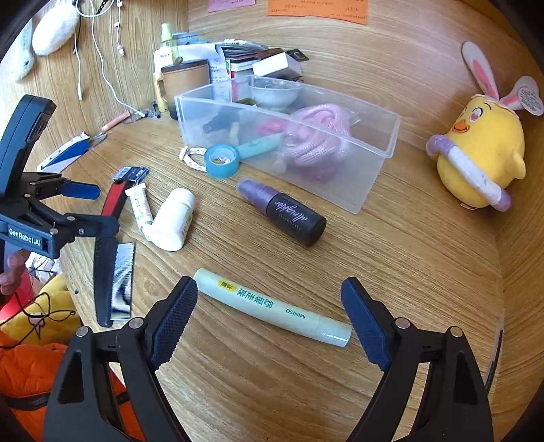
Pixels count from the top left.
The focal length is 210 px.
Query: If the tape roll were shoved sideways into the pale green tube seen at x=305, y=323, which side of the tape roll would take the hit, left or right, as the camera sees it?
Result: right
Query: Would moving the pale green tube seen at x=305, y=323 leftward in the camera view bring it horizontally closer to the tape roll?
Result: yes
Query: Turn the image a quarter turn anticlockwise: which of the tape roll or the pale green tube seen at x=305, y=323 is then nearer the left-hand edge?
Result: the tape roll
